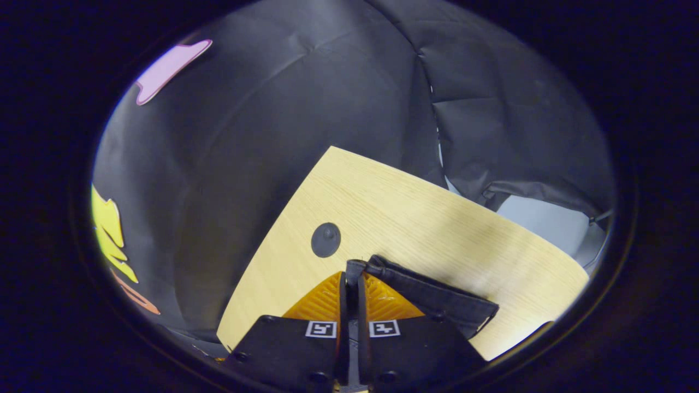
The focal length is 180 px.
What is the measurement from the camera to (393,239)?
0.596 ft

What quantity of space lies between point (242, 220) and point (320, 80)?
0.37 m

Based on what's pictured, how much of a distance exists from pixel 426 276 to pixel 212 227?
1.270ft

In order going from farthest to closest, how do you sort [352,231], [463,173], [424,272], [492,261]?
[463,173] → [352,231] → [424,272] → [492,261]

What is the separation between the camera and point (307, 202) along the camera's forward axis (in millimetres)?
313

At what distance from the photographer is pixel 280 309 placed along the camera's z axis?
0.760 ft

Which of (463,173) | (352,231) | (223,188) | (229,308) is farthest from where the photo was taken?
(463,173)

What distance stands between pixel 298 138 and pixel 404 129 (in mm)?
278

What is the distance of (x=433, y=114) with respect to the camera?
47.9cm

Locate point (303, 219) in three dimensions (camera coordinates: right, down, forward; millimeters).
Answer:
(-82, 35, 296)

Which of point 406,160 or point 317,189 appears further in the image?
point 406,160

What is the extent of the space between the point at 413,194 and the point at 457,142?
0.57 metres

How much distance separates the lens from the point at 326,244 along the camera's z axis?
0.24 m

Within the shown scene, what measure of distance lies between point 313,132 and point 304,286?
324 mm

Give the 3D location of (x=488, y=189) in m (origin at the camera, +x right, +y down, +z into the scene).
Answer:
(0.732, -0.079, 0.704)

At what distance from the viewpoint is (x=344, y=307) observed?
3.34 inches

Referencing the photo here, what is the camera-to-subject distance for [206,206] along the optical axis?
0.836ft

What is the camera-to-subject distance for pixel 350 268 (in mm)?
130

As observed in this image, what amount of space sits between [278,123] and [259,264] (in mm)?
336

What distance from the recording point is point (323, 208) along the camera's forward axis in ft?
0.91

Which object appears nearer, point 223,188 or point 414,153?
point 223,188

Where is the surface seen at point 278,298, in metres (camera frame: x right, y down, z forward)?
(-0.128, 0.195, 0.247)

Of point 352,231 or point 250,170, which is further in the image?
point 250,170
